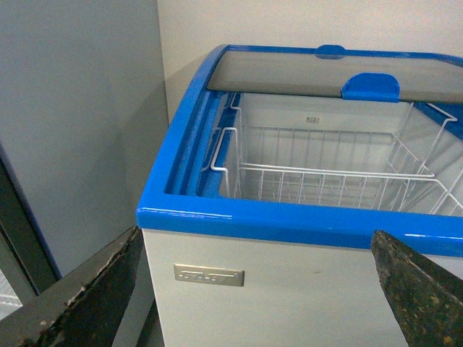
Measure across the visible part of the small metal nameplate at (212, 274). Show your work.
Physical size ~ 6.9 cm
Endpoints: (174, 271), (243, 278)
Size in pixels = sqrt((243 - 174)**2 + (278 - 271)**2) = 69 px
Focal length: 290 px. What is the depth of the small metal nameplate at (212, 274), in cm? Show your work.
Depth = focal length * physical size / size in pixels = 290 * 6.9 / 69 = 29.0 cm
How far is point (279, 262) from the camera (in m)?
0.266
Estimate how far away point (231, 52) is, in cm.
59.8
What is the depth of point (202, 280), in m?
0.291
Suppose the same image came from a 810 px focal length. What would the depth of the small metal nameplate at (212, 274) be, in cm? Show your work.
Depth = focal length * physical size / size in pixels = 810 * 6.9 / 69 = 81.0 cm
